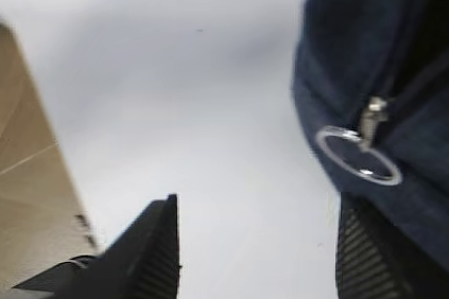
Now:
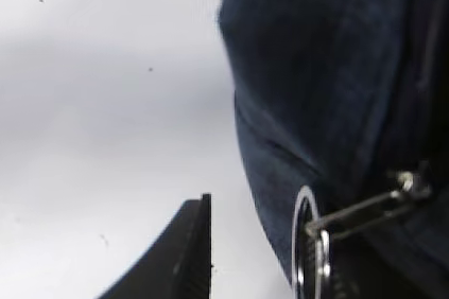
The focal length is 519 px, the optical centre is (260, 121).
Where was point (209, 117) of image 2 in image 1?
[265, 60]
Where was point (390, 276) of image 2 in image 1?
on the gripper
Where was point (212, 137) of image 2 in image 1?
[269, 75]
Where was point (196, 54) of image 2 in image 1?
[249, 9]
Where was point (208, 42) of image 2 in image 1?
out of view
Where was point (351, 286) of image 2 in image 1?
on the gripper
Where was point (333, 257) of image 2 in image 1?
on the gripper
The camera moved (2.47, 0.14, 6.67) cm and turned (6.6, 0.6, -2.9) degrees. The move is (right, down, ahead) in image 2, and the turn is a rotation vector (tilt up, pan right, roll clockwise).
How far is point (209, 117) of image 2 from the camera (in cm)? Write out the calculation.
Match in image 1: (265, 60)
Lens distortion: small
Without the rotation = (265, 60) rotated by (-6.6, -0.6, 2.9) degrees = (261, 120)
Parallax in x = 261 - 209 = 52 px
Pixels from centre = 261 - 260 = 1 px
Depth = (focal length * move right - pixels from centre * move ahead) / parallax = (519 * 2.47 - 1 * 6.67) / 52 = (1281.93 - 6.67) / 52 = 1275.26 / 52 = 24.5 cm
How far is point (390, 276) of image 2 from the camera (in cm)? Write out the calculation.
Match in image 1: it moves with the camera, so can't triangulate
Estimated depth: about 8.3 cm
